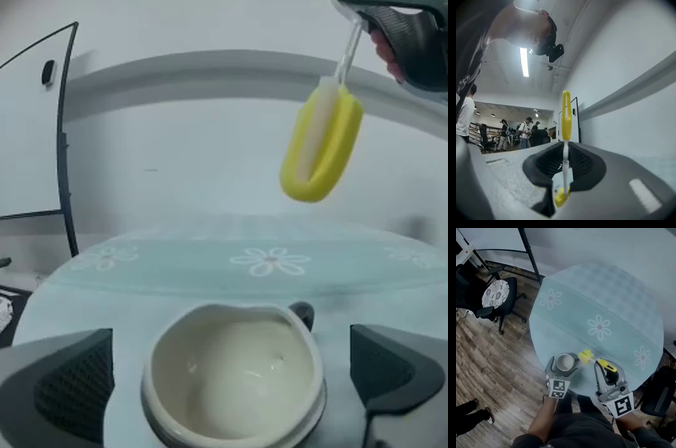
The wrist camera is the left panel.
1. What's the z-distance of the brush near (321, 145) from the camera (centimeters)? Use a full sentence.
The brush near (321, 145) sits 11.7 cm from the camera.
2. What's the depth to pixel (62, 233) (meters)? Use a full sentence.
Pixel (62, 233) is at a depth of 1.096 m.
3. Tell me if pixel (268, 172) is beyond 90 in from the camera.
Nope
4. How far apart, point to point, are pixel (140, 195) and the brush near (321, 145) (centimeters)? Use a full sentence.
As the crow flies, pixel (140, 195) to the brush near (321, 145) is 106.2 cm.
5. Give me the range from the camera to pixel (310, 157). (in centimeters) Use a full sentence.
Pixel (310, 157) is at a depth of 12.0 cm.
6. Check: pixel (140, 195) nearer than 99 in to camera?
Yep
